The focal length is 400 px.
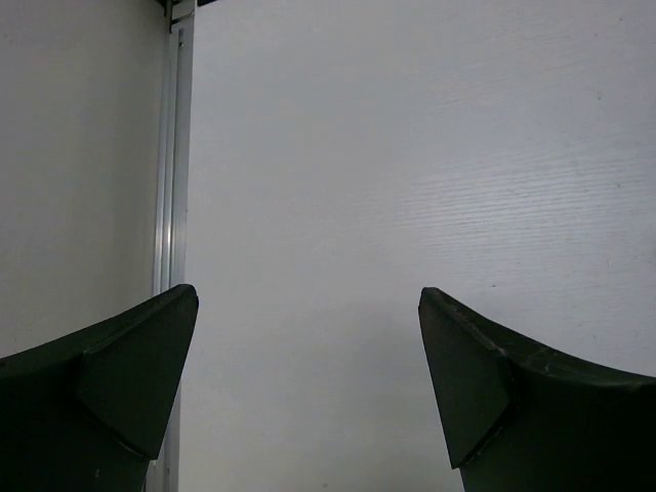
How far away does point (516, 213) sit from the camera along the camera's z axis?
1.051 feet

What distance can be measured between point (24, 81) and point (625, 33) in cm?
51.8

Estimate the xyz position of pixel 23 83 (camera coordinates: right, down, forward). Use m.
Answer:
(-0.275, -0.154, 0.368)

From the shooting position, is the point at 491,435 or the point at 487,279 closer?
the point at 491,435

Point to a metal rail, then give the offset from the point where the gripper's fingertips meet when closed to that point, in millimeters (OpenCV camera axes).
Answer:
(169, 155), offset (-179, -133, 342)

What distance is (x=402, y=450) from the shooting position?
1.058 feet

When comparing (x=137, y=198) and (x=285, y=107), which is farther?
(x=137, y=198)

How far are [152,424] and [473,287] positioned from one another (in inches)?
10.65

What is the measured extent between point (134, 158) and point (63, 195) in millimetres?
110

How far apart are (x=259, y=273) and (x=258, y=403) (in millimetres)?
122

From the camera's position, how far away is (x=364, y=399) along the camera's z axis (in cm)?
34.0

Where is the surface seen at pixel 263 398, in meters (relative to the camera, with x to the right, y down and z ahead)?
(-0.052, 0.138, 0.374)

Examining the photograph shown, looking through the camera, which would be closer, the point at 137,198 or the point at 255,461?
the point at 255,461

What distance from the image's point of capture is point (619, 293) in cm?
28.7

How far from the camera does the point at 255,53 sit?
1.450ft

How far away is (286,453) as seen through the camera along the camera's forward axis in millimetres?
357

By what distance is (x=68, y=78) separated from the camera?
0.41 metres

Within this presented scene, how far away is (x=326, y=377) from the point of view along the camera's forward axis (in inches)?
13.97
